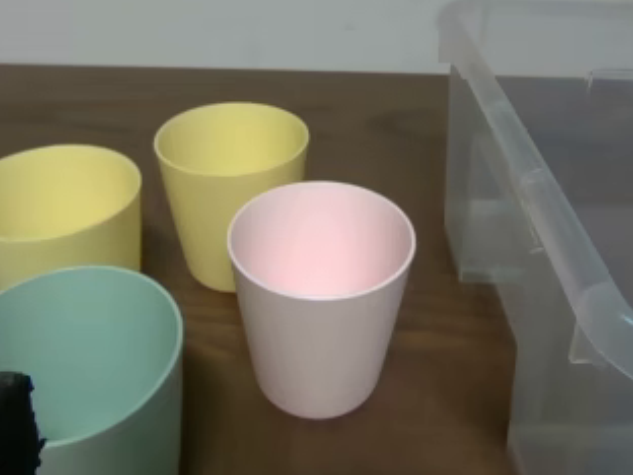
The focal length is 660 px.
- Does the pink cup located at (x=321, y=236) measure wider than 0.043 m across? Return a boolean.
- true
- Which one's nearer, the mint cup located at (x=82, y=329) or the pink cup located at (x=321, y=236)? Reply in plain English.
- Of the mint cup located at (x=82, y=329) and the pink cup located at (x=321, y=236), the shallower in depth is the mint cup.
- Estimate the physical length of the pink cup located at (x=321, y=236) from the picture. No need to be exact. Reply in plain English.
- At full length, the pink cup located at (x=321, y=236) measures close to 0.10 m.
